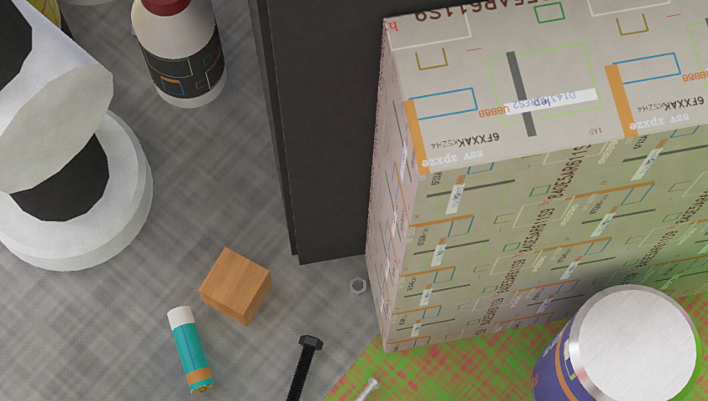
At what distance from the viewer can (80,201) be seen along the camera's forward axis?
25.35 inches

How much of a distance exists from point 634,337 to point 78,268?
331 mm

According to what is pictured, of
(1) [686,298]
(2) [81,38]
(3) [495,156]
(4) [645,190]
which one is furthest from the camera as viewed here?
(2) [81,38]

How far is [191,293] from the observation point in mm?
682

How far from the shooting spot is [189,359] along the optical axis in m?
0.655

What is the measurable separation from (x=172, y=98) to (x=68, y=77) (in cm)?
20.2

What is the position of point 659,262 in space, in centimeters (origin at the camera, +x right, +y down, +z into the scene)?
(15.9, 3.2, 58.3)

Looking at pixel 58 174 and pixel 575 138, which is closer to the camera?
pixel 575 138

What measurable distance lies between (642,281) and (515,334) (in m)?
0.091

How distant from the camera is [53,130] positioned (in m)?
0.532

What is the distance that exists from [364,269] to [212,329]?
99 millimetres

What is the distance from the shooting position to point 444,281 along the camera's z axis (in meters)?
0.532

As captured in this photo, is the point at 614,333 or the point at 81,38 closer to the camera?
the point at 614,333

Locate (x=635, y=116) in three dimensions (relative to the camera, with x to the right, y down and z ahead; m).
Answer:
(0.098, -0.029, 0.390)

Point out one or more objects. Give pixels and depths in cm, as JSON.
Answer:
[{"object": "block", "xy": [235, 286], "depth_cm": 65.3}, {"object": "nut", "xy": [353, 281], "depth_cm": 68.1}]

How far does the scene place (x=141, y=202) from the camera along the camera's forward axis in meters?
0.672

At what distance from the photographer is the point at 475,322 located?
637 mm

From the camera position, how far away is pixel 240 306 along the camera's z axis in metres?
0.649
